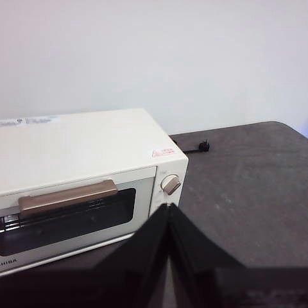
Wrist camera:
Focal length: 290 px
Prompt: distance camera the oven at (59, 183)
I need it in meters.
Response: around 0.427 m

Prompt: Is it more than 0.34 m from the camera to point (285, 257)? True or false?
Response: true

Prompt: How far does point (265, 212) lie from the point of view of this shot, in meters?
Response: around 0.725 m

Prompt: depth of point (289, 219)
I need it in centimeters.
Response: around 71.4 cm

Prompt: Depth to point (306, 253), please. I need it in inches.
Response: around 24.8 in

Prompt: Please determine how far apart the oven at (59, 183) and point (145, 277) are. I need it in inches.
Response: around 14.8 in

